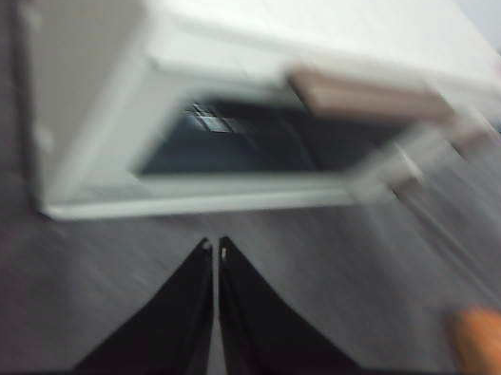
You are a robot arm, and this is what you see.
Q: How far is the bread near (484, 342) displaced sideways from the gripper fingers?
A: Best guess: 26.3cm to the right.
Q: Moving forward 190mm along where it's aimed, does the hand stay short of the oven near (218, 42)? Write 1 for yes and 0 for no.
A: 0
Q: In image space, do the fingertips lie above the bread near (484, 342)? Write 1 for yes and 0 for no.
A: 1.
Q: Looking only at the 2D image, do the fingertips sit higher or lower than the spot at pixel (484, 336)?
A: The fingertips are higher in the 2D image.
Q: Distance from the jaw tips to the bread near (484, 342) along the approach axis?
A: Close to 22.6cm.
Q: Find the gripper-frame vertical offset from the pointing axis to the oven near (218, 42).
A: The gripper should go 4.8cm up.
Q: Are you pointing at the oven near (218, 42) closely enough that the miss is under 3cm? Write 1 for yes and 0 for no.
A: 0
